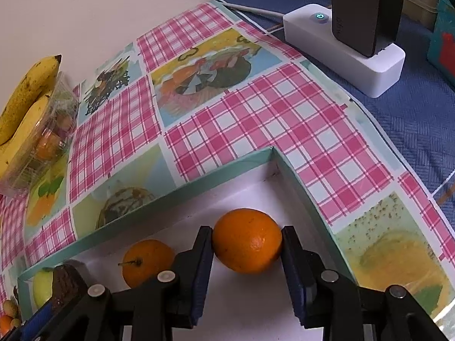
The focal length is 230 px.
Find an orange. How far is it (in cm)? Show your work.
Position in the image: (247, 241)
Edge pixels: (212, 237), (281, 245)
Span in pixels = √((281 − 212)² + (245 − 237)²) = 69 px
Physical span ≈ 3.3 cm
Distance from the camera = focal length × physical span / span in pixels = 230 × 3.3 / 69 = 11.0 cm
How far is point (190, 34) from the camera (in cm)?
25.8
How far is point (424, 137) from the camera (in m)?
0.129
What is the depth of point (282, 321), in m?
0.110
